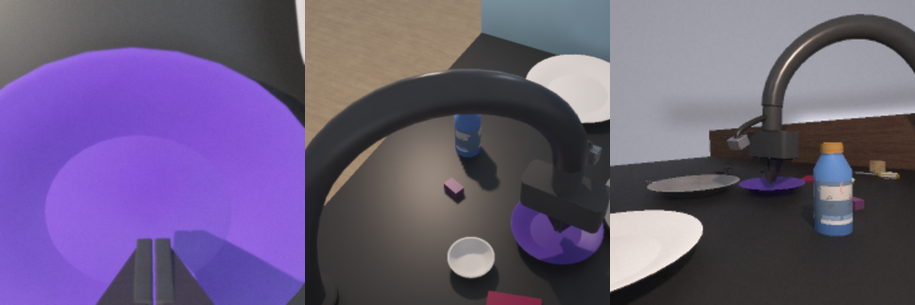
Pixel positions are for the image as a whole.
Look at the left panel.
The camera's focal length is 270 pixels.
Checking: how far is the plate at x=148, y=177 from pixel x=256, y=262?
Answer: 0.070 m
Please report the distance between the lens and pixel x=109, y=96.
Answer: 0.096 m
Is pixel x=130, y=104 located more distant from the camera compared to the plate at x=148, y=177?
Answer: Nope
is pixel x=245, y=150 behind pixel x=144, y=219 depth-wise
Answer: Nope
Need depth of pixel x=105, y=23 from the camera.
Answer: 0.099 m
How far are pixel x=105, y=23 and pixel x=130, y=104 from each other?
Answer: 0.031 m
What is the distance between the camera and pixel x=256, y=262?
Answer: 0.133 m
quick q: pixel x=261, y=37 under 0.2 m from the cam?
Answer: Yep
